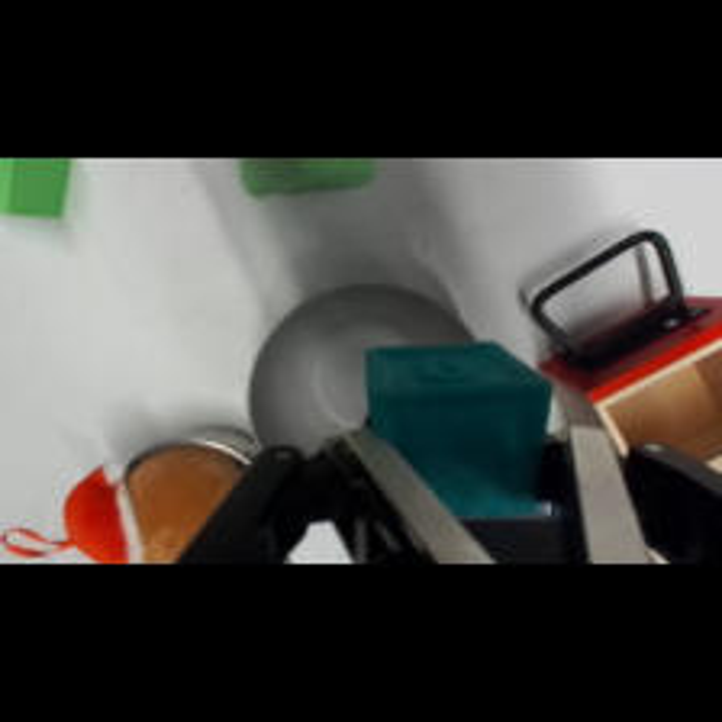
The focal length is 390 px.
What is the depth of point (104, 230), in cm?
29.6
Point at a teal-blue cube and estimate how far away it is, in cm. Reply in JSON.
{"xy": [472, 420], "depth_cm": 11.6}
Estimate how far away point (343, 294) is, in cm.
26.6
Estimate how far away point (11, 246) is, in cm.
29.9
